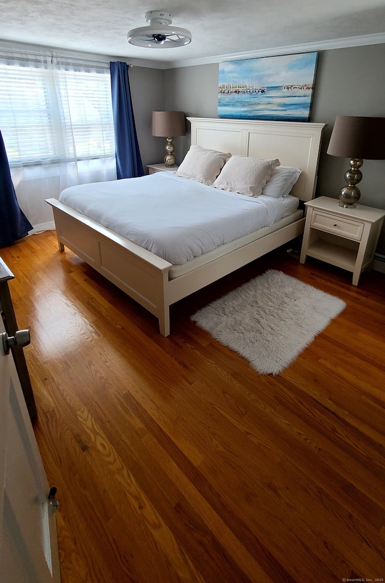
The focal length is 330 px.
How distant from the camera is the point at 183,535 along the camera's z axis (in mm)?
1269

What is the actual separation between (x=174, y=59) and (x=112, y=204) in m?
2.65

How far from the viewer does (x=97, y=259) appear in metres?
2.86

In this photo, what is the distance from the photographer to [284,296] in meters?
2.80

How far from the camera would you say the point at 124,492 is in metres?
1.40

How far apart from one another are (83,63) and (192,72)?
1.36 metres

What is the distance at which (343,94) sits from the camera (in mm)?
2998

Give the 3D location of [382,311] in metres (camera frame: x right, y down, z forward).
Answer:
(1.52, 0.16, 2.65)

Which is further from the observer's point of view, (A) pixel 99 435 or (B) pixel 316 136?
(B) pixel 316 136

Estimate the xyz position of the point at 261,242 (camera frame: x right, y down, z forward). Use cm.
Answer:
(62, -44, 299)

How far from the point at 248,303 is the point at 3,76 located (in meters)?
3.37

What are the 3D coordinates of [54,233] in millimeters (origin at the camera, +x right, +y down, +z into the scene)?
(-1711, -719, 4094)

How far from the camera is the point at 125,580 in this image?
1143 mm

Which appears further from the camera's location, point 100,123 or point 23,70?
point 100,123

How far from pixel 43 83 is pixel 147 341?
128 inches

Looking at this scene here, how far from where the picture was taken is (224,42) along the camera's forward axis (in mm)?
3098

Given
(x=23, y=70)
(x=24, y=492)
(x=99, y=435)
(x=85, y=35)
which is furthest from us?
(x=23, y=70)

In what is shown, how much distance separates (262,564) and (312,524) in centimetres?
26

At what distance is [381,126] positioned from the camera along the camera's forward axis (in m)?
2.52

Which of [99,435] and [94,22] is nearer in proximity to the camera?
[99,435]

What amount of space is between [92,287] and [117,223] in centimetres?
68

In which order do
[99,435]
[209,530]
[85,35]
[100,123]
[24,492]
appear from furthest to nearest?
1. [100,123]
2. [85,35]
3. [99,435]
4. [209,530]
5. [24,492]

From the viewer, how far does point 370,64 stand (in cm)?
277
